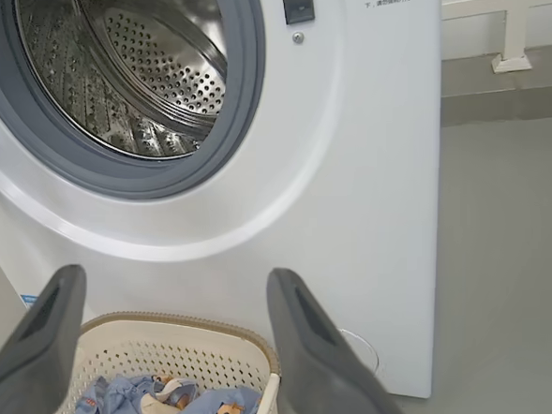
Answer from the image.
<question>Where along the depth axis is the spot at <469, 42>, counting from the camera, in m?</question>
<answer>1.148 m</answer>
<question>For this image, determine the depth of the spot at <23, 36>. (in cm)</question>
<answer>48.7 cm</answer>
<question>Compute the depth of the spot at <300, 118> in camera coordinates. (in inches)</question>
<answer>16.1 in</answer>
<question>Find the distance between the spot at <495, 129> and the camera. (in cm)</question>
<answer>109.3 cm</answer>
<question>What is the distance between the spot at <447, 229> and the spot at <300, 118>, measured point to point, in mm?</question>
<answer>504 mm</answer>
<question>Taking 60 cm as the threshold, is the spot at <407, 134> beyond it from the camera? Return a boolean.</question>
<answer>False</answer>
